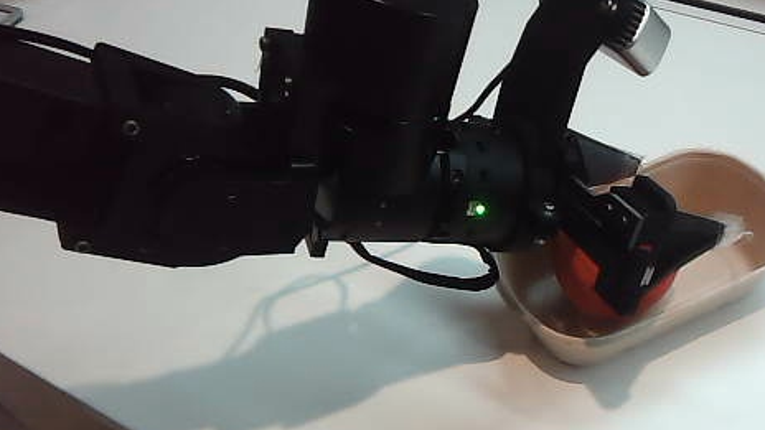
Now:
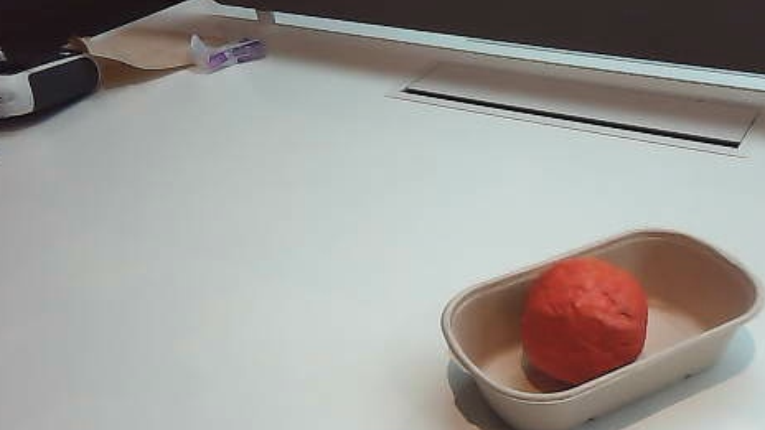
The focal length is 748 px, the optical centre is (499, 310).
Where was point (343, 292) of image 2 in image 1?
hidden
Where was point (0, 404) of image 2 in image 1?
[77, 312]
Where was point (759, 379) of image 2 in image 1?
out of view
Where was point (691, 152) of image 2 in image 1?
[745, 34]
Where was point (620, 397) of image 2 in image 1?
[658, 333]
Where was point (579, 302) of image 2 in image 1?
hidden
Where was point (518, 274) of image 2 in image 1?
hidden
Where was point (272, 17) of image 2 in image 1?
out of view
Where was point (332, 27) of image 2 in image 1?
out of view
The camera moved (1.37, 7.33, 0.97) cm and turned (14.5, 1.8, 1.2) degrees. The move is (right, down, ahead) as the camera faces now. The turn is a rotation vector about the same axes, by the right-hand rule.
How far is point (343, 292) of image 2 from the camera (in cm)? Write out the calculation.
Same point in image 1: hidden, so can't triangulate
Depth by eye ≈ 54.0 cm
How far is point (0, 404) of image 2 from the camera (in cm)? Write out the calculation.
Same point in image 1: (77, 312)
Lens distortion: small
Without the rotation = (77, 312) rotated by (-14.5, -1.8, -1.2) degrees = (32, 517)
Shift in y = 517 - 404 = 113 px
Pixels from centre = 517 - 310 = 207 px
Depth = (focal length · move down - pixels from centre · move ahead) / shift = (748 · 7.33 - 207 · 0.97) / 113 = (5482.84 - 200.79) / 113 = 5282.05 / 113 = 46.7 cm
